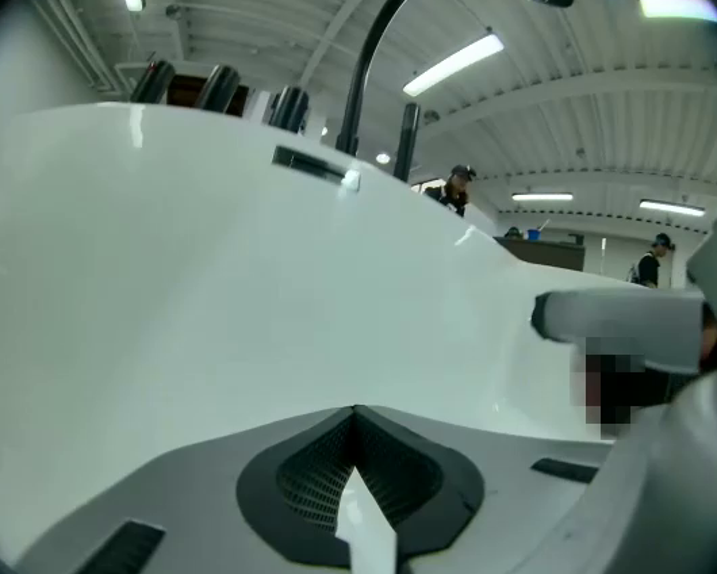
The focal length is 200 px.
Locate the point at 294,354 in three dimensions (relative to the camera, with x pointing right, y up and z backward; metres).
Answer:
(-0.075, -0.078, -0.224)

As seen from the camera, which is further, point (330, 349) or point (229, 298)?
point (330, 349)

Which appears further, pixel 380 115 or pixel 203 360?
pixel 380 115

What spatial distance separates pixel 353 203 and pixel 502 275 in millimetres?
467

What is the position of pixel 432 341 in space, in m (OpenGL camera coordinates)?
(0.132, -0.098, -0.346)

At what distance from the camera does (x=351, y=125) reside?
0.265 meters

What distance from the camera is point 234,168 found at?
0.575ft

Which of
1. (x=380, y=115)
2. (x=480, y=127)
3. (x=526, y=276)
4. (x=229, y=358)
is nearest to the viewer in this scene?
(x=229, y=358)

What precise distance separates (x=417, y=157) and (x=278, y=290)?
4.094 m

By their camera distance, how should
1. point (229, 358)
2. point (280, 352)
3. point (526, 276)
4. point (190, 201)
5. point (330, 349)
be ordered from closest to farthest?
point (190, 201) → point (229, 358) → point (280, 352) → point (330, 349) → point (526, 276)

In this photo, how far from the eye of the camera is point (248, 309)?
0.645 ft

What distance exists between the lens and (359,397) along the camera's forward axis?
272mm

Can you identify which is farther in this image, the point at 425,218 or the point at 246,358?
the point at 425,218

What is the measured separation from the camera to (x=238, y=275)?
0.190 m

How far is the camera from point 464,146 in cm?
287.2

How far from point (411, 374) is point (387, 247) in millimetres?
216

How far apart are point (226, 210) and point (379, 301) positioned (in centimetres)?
21.4

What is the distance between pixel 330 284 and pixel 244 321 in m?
0.106

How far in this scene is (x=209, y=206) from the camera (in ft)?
0.551

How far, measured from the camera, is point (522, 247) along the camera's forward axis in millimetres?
841

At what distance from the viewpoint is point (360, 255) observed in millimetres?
260

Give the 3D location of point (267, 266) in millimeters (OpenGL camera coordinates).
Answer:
(-96, 23, -203)

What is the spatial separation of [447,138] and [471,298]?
3.654 meters
